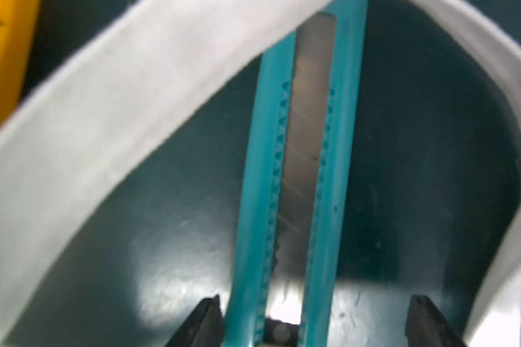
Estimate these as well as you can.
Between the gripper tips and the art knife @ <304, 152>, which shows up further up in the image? the art knife @ <304, 152>
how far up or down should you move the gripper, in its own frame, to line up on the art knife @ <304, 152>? up 1.5 in
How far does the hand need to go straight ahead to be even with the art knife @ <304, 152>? 0.9 in
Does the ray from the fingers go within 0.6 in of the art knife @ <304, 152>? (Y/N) N
